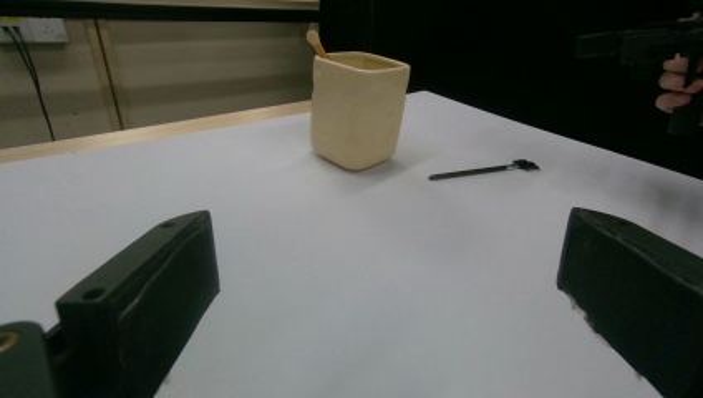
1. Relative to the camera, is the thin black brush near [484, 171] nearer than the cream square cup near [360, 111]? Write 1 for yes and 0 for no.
0
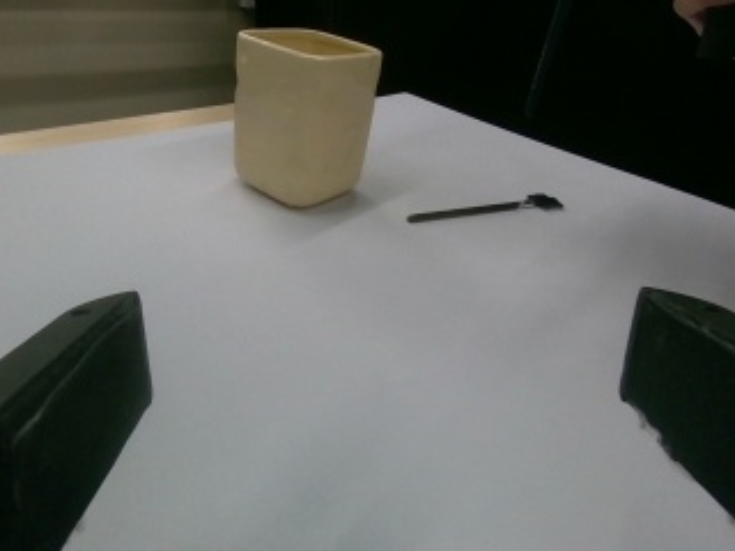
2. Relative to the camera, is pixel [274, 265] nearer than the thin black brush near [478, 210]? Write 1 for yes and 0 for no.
1
